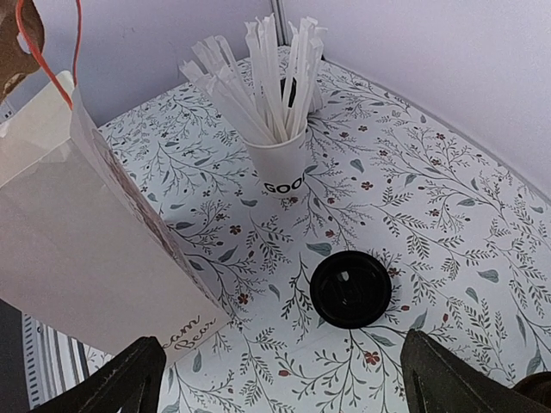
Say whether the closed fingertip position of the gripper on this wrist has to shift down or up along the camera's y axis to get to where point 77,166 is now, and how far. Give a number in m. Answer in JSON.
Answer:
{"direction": "up", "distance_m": 0.072}

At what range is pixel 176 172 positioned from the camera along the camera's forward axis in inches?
20.01

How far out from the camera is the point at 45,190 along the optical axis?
0.121m

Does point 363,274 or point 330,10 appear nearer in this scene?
point 363,274

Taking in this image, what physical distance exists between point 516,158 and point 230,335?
0.526m

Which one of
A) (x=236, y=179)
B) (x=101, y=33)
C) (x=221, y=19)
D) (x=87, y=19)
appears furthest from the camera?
(x=221, y=19)

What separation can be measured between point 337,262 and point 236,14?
0.808m

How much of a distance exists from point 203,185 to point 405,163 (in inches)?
13.01

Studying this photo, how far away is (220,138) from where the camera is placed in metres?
0.552

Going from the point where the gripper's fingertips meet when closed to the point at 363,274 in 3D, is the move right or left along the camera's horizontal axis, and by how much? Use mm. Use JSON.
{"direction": "right", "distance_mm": 97}

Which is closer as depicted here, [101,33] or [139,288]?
[139,288]

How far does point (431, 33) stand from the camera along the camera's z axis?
1.379 feet

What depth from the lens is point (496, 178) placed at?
384 millimetres

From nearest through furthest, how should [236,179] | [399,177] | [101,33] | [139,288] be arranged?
[139,288] → [399,177] → [236,179] → [101,33]

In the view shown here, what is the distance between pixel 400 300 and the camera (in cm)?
30.2

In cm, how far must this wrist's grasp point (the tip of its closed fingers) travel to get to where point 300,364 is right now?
21.9

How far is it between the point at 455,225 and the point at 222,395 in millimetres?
359

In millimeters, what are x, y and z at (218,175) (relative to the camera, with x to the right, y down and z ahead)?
(-98, -49, 483)

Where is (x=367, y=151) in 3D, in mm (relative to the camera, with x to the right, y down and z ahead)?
(149, -87, 464)

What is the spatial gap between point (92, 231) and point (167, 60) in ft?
2.547

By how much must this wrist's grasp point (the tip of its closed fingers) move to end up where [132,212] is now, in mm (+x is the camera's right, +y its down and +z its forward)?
(-92, -48, 77)

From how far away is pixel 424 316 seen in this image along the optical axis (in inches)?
11.19

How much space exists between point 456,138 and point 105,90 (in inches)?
34.88

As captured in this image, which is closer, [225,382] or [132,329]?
[132,329]

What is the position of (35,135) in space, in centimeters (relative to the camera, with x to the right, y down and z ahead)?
(-25.7, -7.4, 23.3)

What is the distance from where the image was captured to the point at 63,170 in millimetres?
123

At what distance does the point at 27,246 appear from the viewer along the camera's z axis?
129mm
